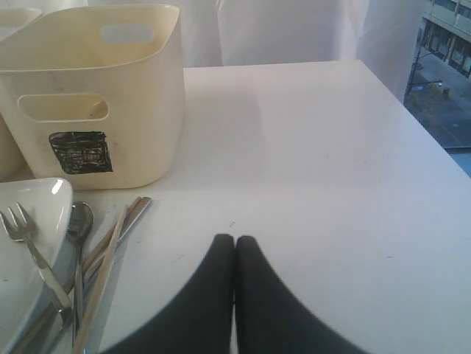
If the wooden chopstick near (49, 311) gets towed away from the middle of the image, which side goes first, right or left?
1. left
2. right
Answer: 1.
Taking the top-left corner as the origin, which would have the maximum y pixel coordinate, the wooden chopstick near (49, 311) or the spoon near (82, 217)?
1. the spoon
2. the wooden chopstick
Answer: 2.
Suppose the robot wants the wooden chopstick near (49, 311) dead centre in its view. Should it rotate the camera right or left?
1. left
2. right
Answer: 1.
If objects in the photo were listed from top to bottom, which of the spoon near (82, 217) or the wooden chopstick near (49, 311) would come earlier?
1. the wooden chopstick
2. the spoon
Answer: 2.
